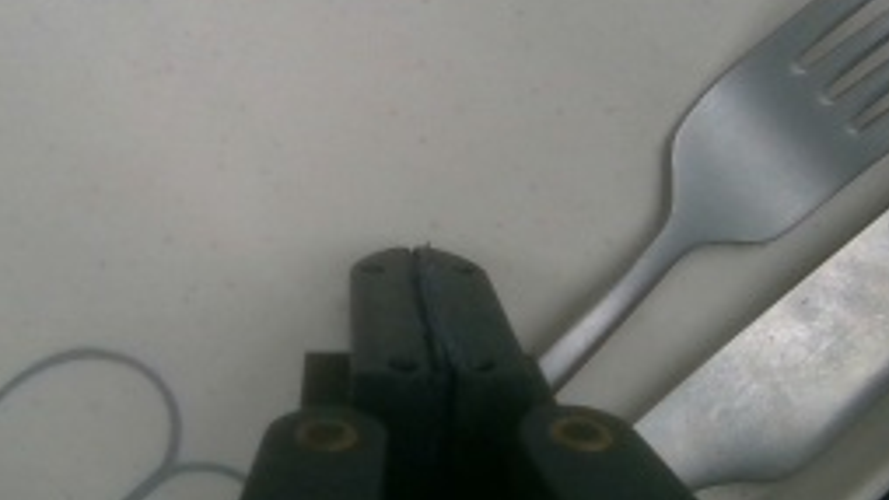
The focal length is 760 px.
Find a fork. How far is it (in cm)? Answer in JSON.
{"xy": [792, 124], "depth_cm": 11.0}
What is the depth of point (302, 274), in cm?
11.1
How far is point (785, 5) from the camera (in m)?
0.110
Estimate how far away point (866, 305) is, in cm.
10.6
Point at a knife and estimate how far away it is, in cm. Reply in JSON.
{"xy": [761, 403], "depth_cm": 10.8}
